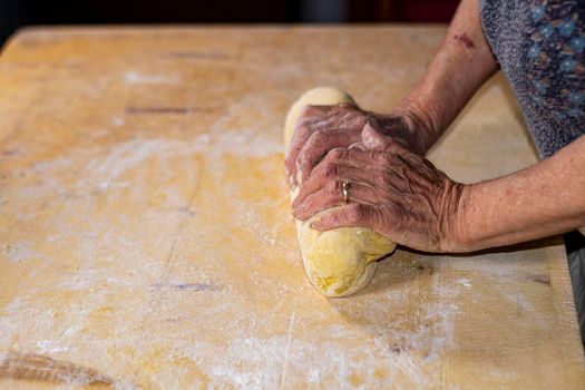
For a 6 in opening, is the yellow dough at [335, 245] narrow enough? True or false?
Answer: True
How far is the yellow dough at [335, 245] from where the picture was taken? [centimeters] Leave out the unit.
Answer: 117.0
